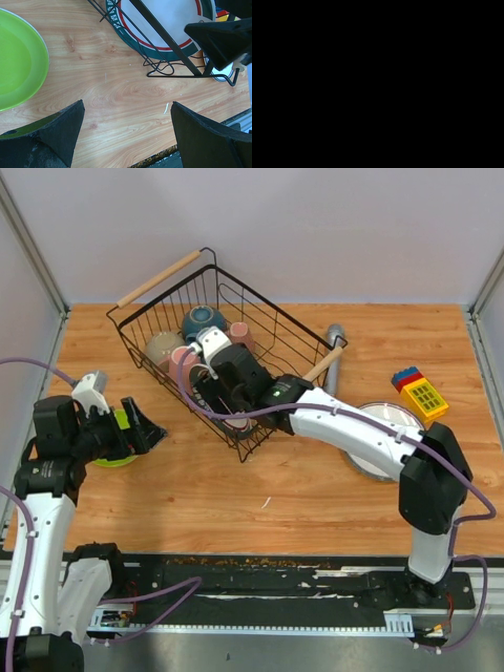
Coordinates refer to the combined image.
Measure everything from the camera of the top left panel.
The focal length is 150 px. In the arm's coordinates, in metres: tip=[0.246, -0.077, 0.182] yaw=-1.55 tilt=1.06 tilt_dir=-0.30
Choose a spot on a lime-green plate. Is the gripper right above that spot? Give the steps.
Lime-green plate: at (5, 59)
Going straight down, the gripper lands at: (83, 100)
Error right in the image ≈ -0.126 m
Error up in the image ≈ 0.063 m
Image right, in the arm's axes = (cos(yaw), sin(yaw)) = (cos(-1.55), sin(-1.55)) = (0.021, -1.000)
Image up, in the arm's axes = (-sin(yaw), cos(yaw)) = (1.000, 0.021)
Move = error right × image right + error up × image up = -0.126 × (0.021, -1.000) + 0.063 × (1.000, 0.021) = (0.060, 0.127) m
Goal = tip + move = (0.246, -0.077) + (0.060, 0.127) = (0.306, 0.050) m
Distance to move = √(0.060² + 0.127²) = 0.140 m
Lined up (within 0.02 m)? 0.140 ≥ 0.02, so no
